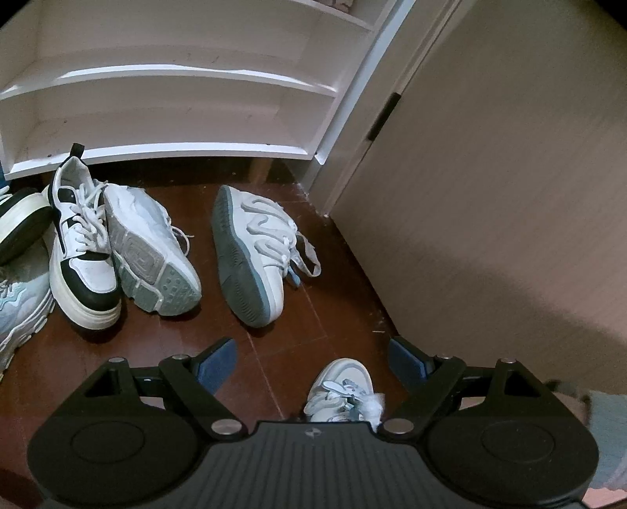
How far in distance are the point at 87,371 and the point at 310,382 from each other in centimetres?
30.9

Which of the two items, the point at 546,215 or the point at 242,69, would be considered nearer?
the point at 546,215

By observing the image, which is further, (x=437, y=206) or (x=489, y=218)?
(x=437, y=206)

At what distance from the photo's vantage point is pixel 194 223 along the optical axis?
1.586 feet

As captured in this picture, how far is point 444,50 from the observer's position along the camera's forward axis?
1.046ft

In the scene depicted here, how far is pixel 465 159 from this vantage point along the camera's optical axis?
0.354m

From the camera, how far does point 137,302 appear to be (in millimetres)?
351

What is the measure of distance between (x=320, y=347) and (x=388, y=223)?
24.2 centimetres

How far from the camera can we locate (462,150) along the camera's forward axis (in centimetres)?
35.3

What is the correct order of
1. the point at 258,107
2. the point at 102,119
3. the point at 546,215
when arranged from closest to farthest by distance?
the point at 546,215 → the point at 102,119 → the point at 258,107

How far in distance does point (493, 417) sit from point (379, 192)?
19.34 inches

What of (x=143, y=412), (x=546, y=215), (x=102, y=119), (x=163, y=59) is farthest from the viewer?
(x=102, y=119)

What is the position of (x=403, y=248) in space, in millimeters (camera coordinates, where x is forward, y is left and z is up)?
(480, -153, 44)

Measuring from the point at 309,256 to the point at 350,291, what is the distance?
0.103 m

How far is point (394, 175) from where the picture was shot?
1.534 ft

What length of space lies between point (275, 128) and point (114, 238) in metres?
0.445

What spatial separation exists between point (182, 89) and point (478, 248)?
0.648 m

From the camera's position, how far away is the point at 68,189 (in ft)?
0.845

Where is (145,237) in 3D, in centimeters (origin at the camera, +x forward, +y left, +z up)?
(32.4, 20.9, 4.7)

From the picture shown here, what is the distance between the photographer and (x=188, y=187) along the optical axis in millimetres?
527

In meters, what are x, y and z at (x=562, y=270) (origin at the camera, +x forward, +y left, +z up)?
(0.260, -0.303, 0.005)

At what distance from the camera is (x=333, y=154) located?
562 mm

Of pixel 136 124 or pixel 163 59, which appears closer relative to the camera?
pixel 163 59
